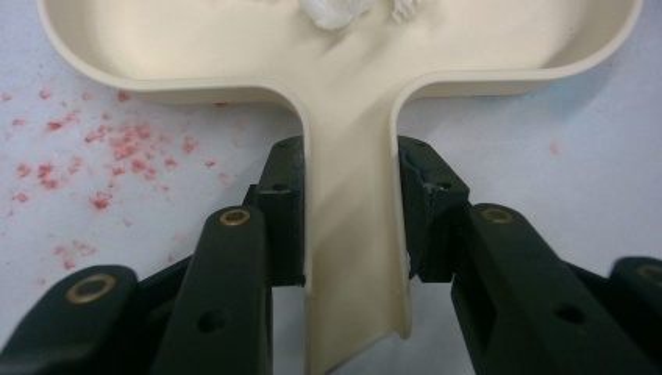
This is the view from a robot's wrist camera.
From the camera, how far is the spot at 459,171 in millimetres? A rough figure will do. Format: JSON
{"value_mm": 112}
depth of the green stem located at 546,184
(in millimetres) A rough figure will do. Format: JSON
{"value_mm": null}
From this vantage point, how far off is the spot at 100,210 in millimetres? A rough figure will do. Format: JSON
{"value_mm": 109}
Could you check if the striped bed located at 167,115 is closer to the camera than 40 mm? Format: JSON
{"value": null}
